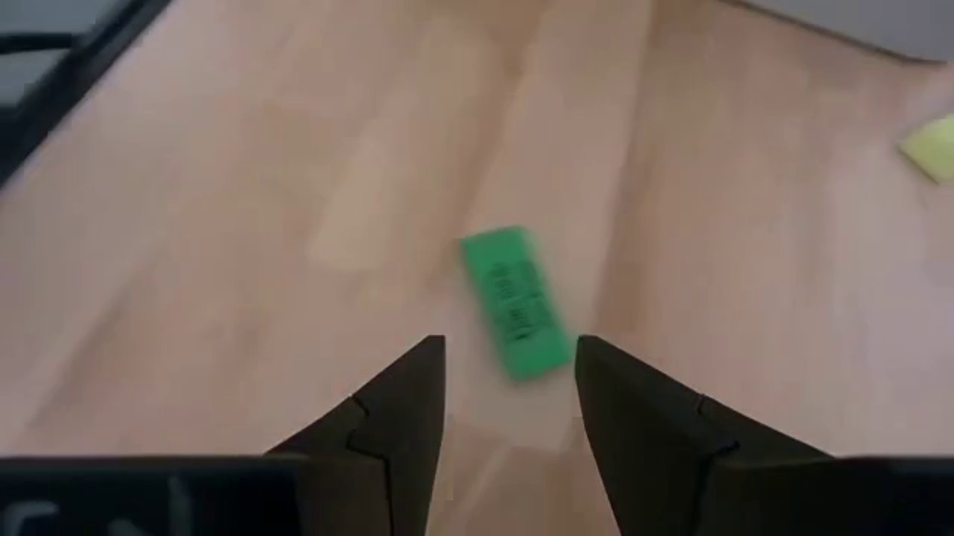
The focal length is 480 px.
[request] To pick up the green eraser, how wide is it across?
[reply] Approx. 2.1 cm
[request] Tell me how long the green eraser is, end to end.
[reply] Approx. 4.8 cm
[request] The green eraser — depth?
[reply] Approx. 14.5 cm
